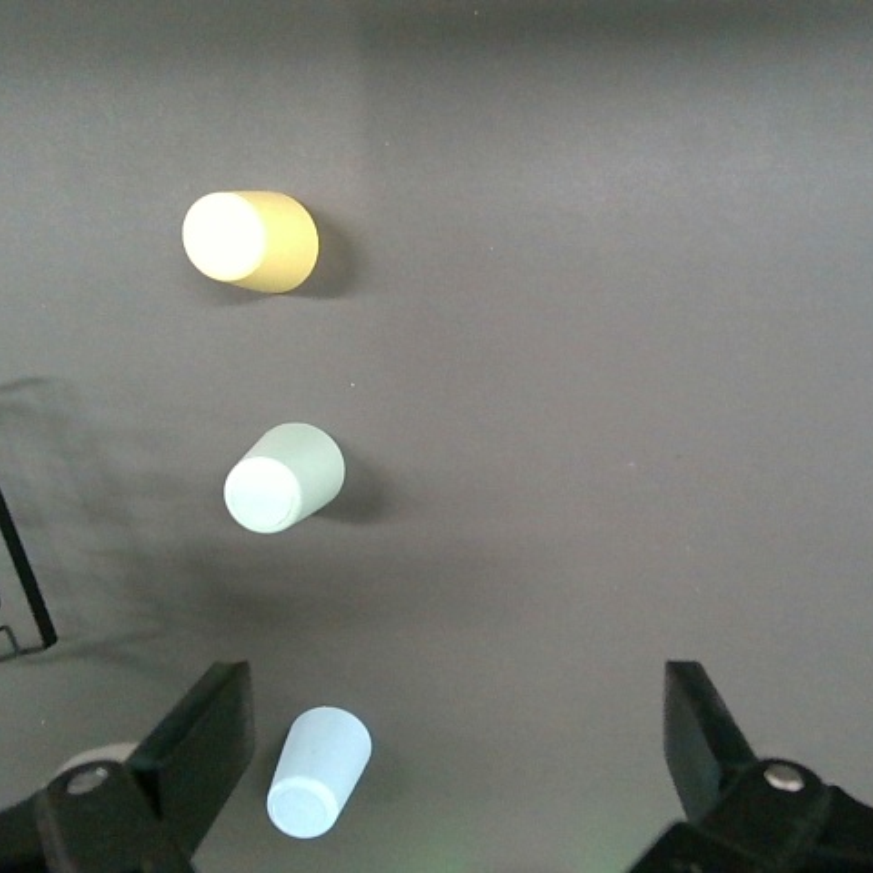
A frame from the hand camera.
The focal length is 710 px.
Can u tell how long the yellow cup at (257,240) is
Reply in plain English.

It measures roughly 9.8 centimetres.

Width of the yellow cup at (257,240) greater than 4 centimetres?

Yes.

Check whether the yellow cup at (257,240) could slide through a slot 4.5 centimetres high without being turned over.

No.

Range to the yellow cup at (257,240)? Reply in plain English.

About 46.1 centimetres from the camera.

